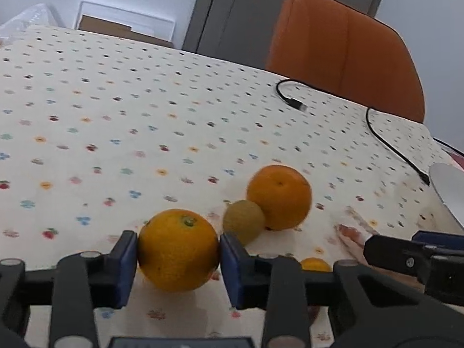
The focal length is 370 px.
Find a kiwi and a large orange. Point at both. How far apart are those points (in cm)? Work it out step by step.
Kiwi: pixel (245, 220), depth ≈ 20.0 cm
Large orange: pixel (277, 189), depth ≈ 21.4 cm
Offset across the image ≈ 2.7 cm
Depth offset = 21.4 - 20.0 = 1.4 cm
Straight-line distance = sqrt(offset across the image^2 + depth offset^2) = sqrt(2.7^2 + 1.4^2) = 3.0 cm
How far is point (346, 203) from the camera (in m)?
0.28
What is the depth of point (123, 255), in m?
0.12
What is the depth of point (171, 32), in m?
1.62
